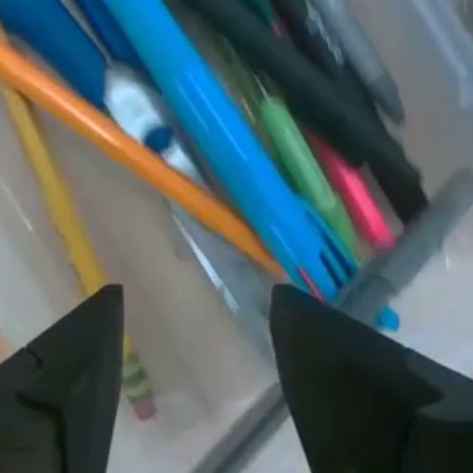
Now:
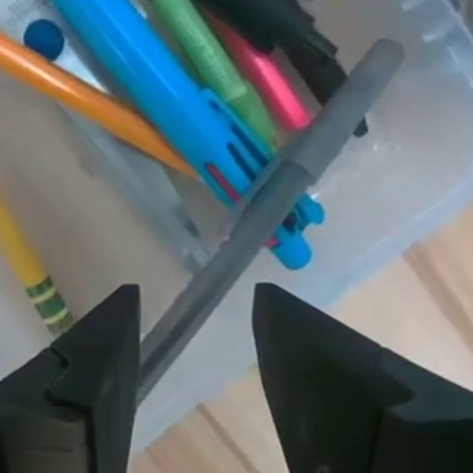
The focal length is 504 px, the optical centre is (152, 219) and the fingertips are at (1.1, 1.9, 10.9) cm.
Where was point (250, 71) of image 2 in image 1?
[340, 187]
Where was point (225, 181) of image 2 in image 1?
[314, 284]
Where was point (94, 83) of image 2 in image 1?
[198, 181]
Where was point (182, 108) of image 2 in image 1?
[275, 208]
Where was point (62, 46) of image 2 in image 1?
[175, 149]
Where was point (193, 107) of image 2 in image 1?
[285, 208]
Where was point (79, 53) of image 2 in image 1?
[189, 155]
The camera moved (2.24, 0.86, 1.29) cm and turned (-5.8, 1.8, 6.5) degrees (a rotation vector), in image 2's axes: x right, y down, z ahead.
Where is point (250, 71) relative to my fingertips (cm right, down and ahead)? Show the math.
Match in image 1: (340, 187)
Lens distortion: small
Corrected for the turn = (340, 187) rotated by (5.8, -1.8, -6.5) degrees = (317, 116)
Shift in x = 317 - 250 = 67 px
Pixels from centre = 317 - 152 = 165 px
Depth = (focal length * move right - pixels from centre * move ahead) / shift = (504 * 2.24 - 165 * 1.29) / 67 = (1128.96 - 212.85) / 67 = 916.11 / 67 = 13.7 cm
Right of the camera = (x - centre x) * depth / focal length = (250 - 152) * 13.7 / 504 = 2.7 cm
Down from the camera = (y - centre y) * depth / focal length = (71 - 219) * 13.7 / 504 = -4.0 cm
From the fingertips = (right, down, depth) - fingertips = (2.7, -4.0, 13.7) - (1.1, 1.9, 10.9) = (1.6, -5.9, 2.8) cm
Between the fingers? no
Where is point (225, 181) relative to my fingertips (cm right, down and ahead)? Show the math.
Match in image 1: (314, 284)
Lens distortion: small
Corrected for the turn = (314, 284) rotated by (5.8, -1.8, -6.5) degrees = (299, 215)
Shift in x = 299 - 225 = 74 px
Pixels from centre = 299 - 152 = 147 px
Depth = (focal length * move right - pixels from centre * move ahead) / shift = (504 * 2.24 - 147 * 1.29) / 74 = (1128.96 - 189.63) / 74 = 939.33 / 74 = 12.7 cm
Right of the camera = (x - centre x) * depth / focal length = (225 - 152) * 12.7 / 504 = 1.8 cm
Down from the camera = (y - centre y) * depth / focal length = (181 - 219) * 12.7 / 504 = -1.0 cm
From the fingertips = (right, down, depth) - fingertips = (1.8, -1.0, 12.7) - (1.1, 1.9, 10.9) = (0.7, -2.9, 1.8) cm
Between the fingers? no
